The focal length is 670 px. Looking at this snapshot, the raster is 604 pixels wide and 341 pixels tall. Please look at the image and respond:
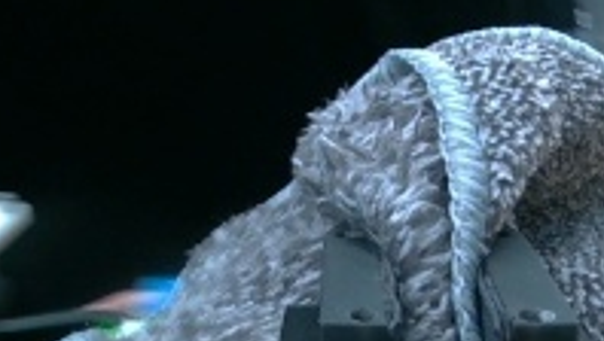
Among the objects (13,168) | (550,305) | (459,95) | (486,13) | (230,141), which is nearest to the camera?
(550,305)

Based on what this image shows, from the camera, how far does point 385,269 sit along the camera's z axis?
8.9 cm

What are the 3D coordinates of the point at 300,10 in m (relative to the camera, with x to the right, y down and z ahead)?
(0.002, -0.314, 1.348)

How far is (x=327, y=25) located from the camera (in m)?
1.405

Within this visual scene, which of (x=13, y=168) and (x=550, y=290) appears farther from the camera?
(x=13, y=168)

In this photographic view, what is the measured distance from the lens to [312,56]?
4.526 feet

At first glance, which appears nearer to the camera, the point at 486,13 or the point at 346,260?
the point at 346,260

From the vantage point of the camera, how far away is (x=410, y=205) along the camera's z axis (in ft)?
0.297

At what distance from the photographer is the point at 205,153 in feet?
3.978

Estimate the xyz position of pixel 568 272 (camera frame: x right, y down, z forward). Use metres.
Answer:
(0.044, 0.017, 0.104)

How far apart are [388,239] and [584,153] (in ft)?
0.143

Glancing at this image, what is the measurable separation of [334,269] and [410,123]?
0.084ft

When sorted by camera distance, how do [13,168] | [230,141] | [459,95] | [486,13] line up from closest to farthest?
[459,95] < [13,168] < [230,141] < [486,13]

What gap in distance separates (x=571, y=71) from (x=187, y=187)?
3.642 ft

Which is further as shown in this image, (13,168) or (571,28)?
(571,28)

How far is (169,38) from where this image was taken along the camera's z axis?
1159mm

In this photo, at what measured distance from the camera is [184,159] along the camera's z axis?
118.4 centimetres

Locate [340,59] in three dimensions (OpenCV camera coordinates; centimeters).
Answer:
(8.5, -23.4, 143.1)

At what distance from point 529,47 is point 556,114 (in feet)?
0.045

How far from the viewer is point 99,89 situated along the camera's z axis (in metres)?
1.082

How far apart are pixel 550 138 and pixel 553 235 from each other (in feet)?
0.076

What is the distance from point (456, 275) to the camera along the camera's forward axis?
84mm

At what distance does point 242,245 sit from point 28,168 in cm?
96.4
